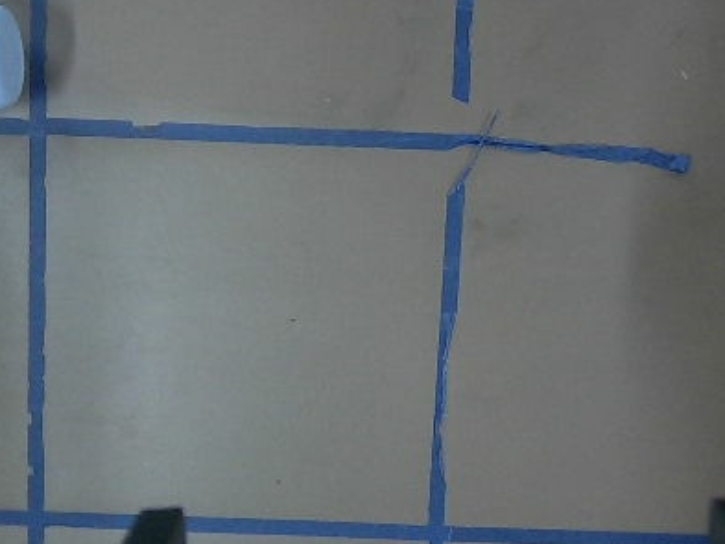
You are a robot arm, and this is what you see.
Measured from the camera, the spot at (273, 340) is 51.6 centimeters away.
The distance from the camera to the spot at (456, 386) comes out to 52.1 centimeters.
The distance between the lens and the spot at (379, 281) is 51.0 centimeters.
